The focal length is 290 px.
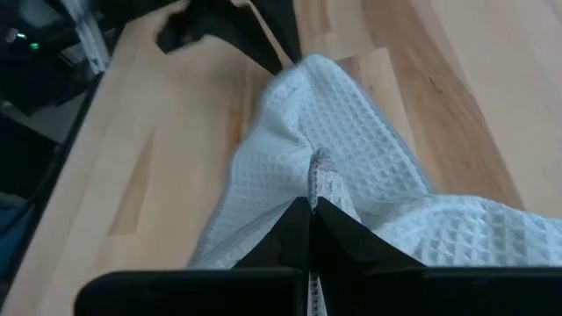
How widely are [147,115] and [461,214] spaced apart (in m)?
0.302

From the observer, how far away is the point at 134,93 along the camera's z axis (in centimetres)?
34.4

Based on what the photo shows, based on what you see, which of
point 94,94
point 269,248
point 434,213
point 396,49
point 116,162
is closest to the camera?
point 269,248

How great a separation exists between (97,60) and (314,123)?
1.172 feet

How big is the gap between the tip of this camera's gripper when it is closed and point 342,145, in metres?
0.104

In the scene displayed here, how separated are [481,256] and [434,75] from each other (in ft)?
0.430

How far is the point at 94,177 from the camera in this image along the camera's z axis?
0.291 meters

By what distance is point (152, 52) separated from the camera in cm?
38.1

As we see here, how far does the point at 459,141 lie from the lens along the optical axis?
179mm

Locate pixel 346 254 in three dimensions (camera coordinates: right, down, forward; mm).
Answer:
(13, 21, 64)

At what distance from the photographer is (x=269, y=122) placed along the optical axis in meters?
0.224

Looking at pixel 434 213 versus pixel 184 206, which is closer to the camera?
pixel 434 213

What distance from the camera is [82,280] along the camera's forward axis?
230 millimetres

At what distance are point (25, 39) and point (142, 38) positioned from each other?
9.87 inches

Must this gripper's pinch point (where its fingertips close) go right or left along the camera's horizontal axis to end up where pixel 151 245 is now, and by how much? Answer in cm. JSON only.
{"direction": "left", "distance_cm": 11.6}

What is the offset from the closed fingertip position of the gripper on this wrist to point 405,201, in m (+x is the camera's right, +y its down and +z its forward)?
(0.060, 0.006, 0.060)

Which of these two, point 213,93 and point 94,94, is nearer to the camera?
point 213,93

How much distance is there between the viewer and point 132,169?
27.6 centimetres

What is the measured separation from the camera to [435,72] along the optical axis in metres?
0.212

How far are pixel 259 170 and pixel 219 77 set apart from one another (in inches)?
5.54

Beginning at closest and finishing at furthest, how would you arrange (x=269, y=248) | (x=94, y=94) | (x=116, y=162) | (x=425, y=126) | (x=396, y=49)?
(x=269, y=248) → (x=425, y=126) → (x=396, y=49) → (x=116, y=162) → (x=94, y=94)

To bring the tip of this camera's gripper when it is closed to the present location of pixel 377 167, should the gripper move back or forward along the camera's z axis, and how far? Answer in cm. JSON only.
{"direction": "forward", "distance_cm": 7.8}

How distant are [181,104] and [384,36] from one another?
0.683 feet

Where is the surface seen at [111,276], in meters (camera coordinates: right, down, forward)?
(-0.022, 0.014, 0.035)

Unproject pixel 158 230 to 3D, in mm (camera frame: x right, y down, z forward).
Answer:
(-102, 56, 228)

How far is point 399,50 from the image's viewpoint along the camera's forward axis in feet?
0.767

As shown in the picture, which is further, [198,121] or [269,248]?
[198,121]
